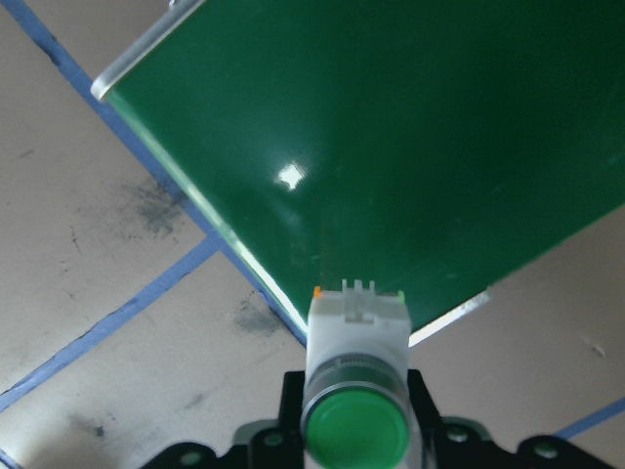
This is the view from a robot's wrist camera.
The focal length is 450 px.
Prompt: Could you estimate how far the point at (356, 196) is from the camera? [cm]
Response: I'd estimate 17.6 cm.

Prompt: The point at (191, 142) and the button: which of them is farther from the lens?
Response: Looks like the point at (191, 142).

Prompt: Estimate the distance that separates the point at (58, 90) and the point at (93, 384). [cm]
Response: 18.8 cm or so.

